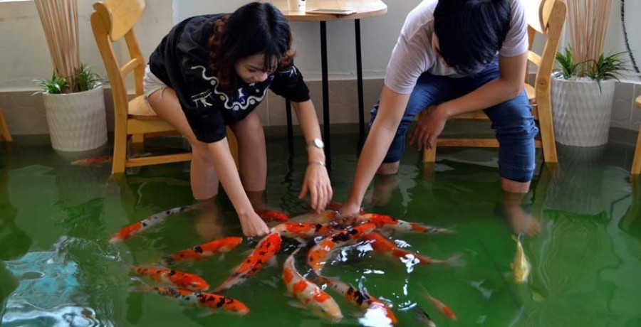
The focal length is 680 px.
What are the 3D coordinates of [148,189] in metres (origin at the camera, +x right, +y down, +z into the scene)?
(-0.78, 0.12, 3.11)

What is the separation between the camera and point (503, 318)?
6.59 ft

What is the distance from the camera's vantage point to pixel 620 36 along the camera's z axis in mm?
3727

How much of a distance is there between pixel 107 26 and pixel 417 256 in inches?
66.3

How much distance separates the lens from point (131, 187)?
3.13 meters

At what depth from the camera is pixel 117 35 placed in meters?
3.07

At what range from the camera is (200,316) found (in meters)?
2.03

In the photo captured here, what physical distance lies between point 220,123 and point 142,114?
799mm

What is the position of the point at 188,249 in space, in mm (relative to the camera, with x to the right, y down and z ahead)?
(-477, 310, 2459)

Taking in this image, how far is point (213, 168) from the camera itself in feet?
9.34

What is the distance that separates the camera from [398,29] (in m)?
3.96

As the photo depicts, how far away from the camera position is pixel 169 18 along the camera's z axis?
12.2ft

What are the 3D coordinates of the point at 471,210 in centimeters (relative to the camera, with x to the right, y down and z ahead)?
(61, 19, 278)

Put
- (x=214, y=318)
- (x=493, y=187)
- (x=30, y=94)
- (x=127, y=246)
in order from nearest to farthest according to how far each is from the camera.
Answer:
(x=214, y=318), (x=127, y=246), (x=493, y=187), (x=30, y=94)

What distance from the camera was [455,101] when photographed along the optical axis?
2766 mm

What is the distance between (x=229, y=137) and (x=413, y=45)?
0.94 m

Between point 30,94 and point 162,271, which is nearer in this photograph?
point 162,271

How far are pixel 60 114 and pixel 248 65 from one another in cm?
184

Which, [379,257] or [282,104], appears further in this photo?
[282,104]

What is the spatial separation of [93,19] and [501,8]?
1.75 meters

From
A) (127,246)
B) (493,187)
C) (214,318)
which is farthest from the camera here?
(493,187)

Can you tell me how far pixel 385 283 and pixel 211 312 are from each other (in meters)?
0.56

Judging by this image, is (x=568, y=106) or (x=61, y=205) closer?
(x=61, y=205)
